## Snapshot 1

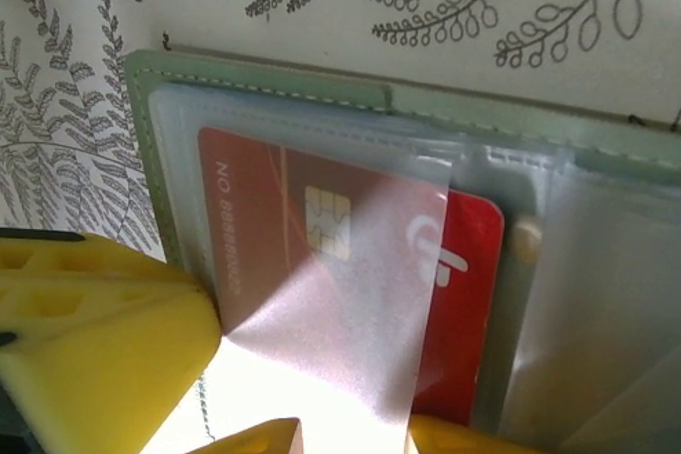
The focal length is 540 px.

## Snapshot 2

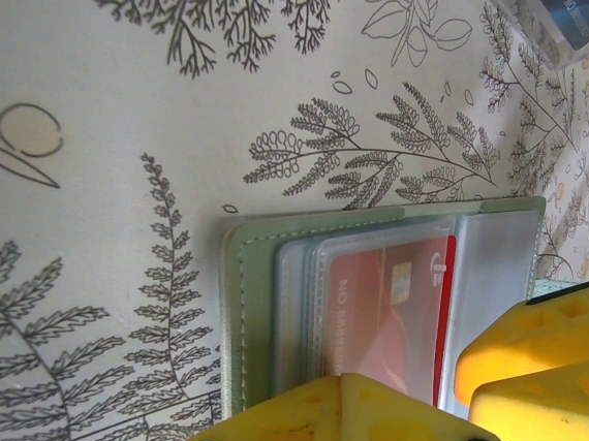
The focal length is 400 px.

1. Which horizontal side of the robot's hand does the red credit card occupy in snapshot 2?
Right.
